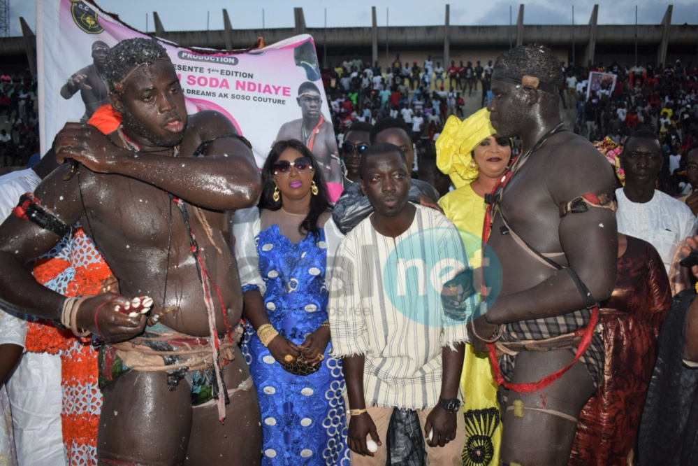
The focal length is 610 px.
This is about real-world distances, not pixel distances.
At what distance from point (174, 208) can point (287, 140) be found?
1.63 m

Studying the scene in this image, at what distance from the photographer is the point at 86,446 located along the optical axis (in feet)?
11.4

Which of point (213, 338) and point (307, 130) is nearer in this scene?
point (213, 338)

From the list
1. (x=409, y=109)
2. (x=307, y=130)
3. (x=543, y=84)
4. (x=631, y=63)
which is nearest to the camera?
(x=543, y=84)

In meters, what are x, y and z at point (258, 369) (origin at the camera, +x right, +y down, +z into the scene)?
(-0.55, 0.83, 3.71)

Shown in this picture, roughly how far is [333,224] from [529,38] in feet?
117

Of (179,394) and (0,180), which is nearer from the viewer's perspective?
(179,394)

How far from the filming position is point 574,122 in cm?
2653

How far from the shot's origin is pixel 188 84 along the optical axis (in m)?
5.47

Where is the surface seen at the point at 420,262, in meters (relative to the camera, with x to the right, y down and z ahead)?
(0.39, 0.16, 3.37)

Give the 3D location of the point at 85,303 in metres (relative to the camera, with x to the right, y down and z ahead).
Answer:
(-0.99, 0.26, 2.29)

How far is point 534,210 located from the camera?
2.67m

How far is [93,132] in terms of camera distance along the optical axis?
7.34ft

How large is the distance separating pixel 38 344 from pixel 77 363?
0.24m

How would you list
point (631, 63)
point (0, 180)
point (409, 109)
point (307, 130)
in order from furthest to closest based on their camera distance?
point (631, 63)
point (409, 109)
point (307, 130)
point (0, 180)

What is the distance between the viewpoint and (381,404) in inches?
132

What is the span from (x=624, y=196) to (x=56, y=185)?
4.39 metres

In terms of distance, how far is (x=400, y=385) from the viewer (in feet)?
11.0

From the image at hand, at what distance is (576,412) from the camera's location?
263 centimetres

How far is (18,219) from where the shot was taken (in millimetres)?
2340

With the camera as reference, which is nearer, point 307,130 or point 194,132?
point 194,132

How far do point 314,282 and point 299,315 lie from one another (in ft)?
0.73

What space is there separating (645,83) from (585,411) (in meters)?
30.2
